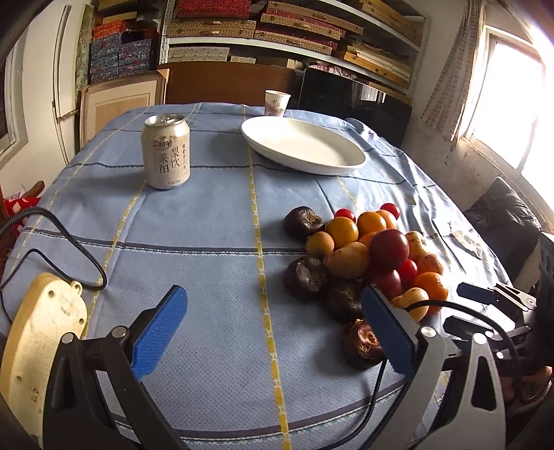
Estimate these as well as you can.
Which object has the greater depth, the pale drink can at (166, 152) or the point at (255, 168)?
The point at (255, 168)
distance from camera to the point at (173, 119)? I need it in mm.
217 mm
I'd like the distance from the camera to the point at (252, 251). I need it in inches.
8 in
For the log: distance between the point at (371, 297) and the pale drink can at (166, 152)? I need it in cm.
25 cm
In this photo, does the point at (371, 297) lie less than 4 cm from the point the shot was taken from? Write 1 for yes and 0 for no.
0
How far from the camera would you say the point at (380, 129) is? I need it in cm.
138 cm
